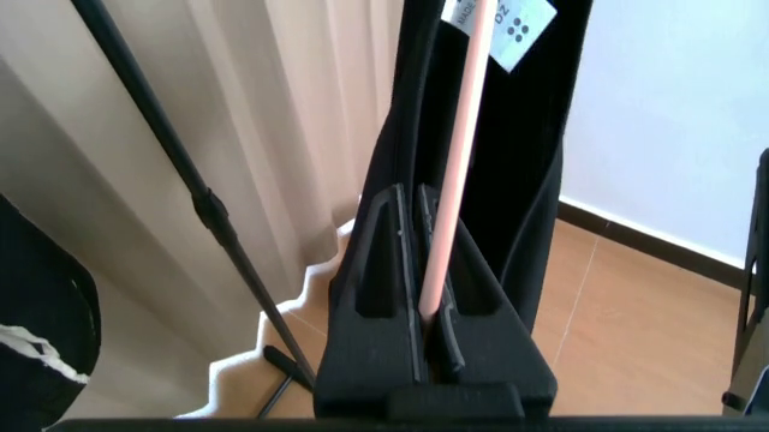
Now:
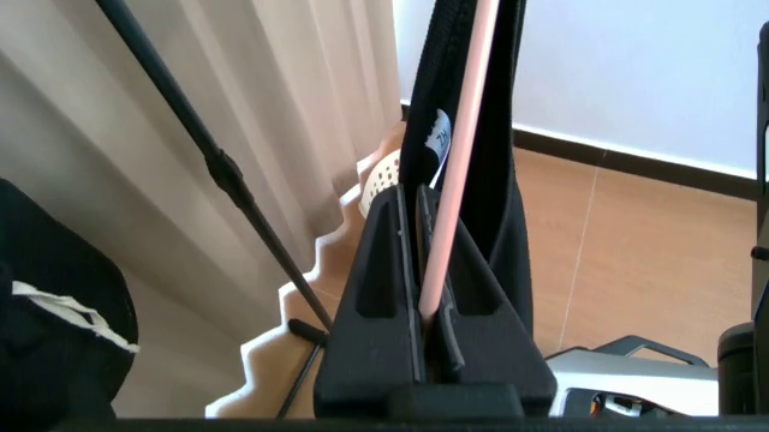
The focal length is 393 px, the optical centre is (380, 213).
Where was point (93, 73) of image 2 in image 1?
[101, 92]
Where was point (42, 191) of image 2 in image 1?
[29, 199]
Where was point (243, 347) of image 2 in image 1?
[213, 365]
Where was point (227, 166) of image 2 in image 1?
[213, 205]
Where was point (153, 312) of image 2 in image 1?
[124, 325]
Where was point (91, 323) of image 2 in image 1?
[41, 353]
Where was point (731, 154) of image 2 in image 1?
[734, 245]
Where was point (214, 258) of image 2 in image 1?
[197, 277]
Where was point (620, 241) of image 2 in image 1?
[612, 316]
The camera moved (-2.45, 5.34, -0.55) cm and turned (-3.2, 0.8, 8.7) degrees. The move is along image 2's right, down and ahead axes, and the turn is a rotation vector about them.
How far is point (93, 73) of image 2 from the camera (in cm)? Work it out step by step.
Match in image 1: (101, 92)
Lens distortion: small
Without the rotation = (101, 92) rotated by (3.2, -0.8, -8.7) degrees = (71, 112)
Disparity in y = 112 - 73 = 39 px
Pixels from centre = 112 - 213 = -101 px
Depth = (focal length · move down - pixels from centre · move ahead) / disparity = (393 · 5.34 - (-101) · (-0.55)) / 39 = (2098.62 - 55.55) / 39 = 2043.07 / 39 = 52.4 cm
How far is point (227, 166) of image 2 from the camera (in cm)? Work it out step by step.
Match in image 1: (213, 205)
Lens distortion: small
Without the rotation = (213, 205) rotated by (3.2, -0.8, -8.7) degrees = (205, 209)
Disparity in y = 209 - 166 = 43 px
Pixels from centre = 209 - 213 = -4 px
Depth = (focal length · move down - pixels from centre · move ahead) / disparity = (393 · 5.34 - (-4) · (-0.55)) / 43 = (2098.62 - 2.2) / 43 = 2096.42 / 43 = 48.8 cm
